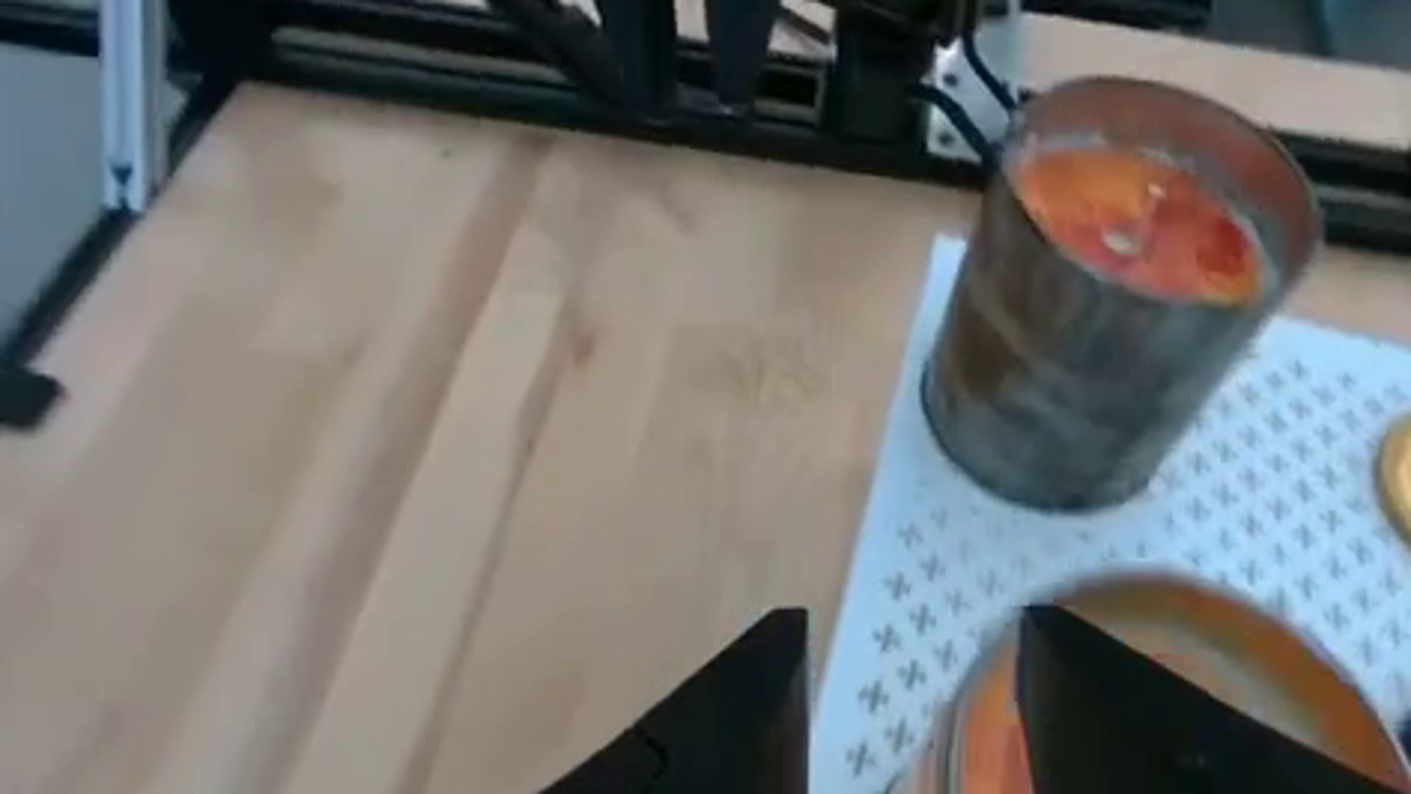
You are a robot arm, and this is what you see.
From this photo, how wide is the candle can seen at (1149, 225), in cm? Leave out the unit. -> 6.8
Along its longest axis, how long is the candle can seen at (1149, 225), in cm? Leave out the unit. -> 11.6
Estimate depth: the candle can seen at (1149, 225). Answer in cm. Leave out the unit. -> 23.5
